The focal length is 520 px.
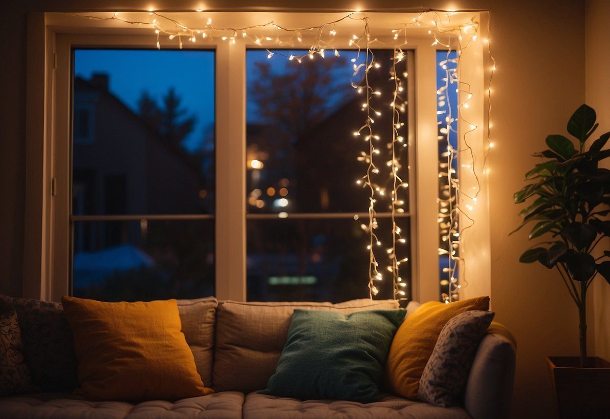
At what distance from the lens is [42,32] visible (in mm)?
3031

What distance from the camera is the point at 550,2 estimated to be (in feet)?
9.89

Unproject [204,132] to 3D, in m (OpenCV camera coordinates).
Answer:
(-0.65, -0.50, 3.35)

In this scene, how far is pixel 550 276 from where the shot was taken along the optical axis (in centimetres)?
296

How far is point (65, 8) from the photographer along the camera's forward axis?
119 inches

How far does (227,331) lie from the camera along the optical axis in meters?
2.80

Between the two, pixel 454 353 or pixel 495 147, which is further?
pixel 495 147

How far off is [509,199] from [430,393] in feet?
4.17

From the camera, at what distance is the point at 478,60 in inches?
120

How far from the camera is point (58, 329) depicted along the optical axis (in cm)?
260

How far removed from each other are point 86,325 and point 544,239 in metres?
2.50

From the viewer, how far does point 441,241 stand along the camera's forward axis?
3406mm

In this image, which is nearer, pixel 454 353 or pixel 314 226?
pixel 454 353

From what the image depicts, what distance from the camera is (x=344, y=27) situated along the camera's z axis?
322 cm

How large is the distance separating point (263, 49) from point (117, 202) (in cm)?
137

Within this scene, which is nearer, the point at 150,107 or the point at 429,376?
the point at 429,376

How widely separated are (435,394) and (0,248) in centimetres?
251

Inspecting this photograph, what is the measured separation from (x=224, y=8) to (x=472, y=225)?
6.39 ft

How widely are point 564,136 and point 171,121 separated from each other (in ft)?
7.72

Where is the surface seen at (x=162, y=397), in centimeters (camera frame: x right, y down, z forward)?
(-68, 89, 246)

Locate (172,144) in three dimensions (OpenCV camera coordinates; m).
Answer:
(-0.86, -0.42, 3.34)
